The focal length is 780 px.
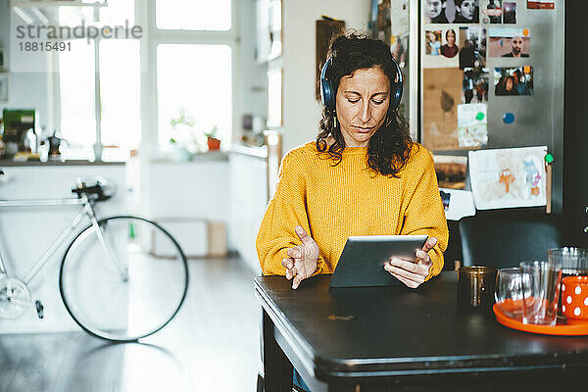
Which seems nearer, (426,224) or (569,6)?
(426,224)

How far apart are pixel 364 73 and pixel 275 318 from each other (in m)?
0.74

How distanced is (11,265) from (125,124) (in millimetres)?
3136

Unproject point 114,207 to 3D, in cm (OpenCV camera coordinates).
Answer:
(-102, 6, 441)

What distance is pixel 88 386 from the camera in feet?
11.1

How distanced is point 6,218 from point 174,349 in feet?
4.08

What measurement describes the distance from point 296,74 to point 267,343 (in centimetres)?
314

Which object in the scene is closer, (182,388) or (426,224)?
(426,224)

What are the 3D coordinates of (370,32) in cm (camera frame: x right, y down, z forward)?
(45, -95, 454)

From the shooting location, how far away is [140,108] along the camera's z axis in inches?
280

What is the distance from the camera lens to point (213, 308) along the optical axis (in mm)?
4926

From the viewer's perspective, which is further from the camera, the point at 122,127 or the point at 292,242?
the point at 122,127

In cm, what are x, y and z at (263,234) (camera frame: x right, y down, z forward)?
(-8, 10, 208)

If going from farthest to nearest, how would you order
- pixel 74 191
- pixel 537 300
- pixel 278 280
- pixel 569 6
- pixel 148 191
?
pixel 148 191 → pixel 74 191 → pixel 569 6 → pixel 278 280 → pixel 537 300

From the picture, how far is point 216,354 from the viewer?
12.8ft

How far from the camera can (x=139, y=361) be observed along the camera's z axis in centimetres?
378

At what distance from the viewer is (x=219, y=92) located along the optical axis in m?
7.34

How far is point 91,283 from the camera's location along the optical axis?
435 centimetres

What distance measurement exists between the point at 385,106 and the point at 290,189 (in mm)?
339

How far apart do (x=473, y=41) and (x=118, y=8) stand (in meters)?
2.20

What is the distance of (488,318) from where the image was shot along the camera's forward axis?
1.60 metres

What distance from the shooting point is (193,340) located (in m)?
4.16

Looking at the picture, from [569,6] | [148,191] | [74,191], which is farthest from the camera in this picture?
[148,191]
